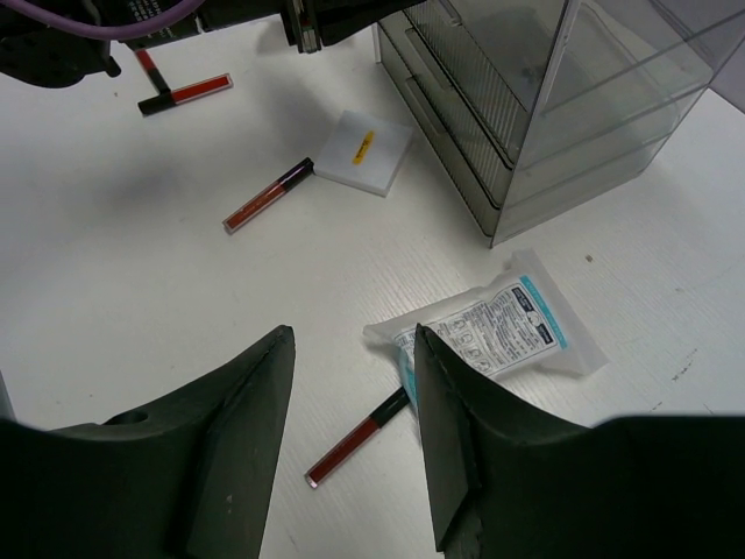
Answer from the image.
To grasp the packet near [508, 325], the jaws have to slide right.
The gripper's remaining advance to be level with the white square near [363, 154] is 11.6 inches.
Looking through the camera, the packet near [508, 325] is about 13.0 inches away.
